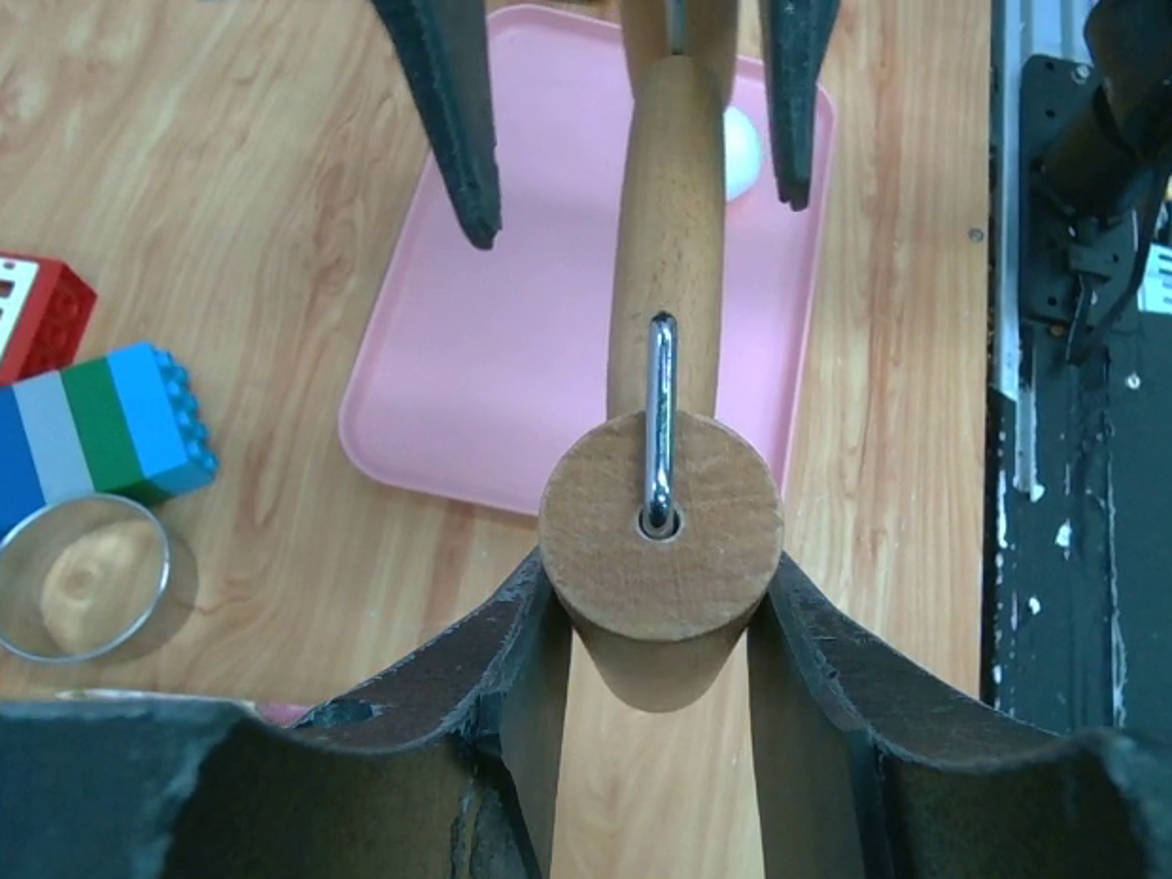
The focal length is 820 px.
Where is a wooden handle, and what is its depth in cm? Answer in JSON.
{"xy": [670, 222], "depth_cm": 15.8}
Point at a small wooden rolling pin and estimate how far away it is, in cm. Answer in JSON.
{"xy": [658, 585], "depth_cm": 9.9}
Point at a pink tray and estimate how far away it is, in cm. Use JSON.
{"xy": [475, 396], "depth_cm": 41.5}
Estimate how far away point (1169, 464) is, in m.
0.456
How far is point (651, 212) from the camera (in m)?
0.159
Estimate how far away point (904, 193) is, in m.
0.495
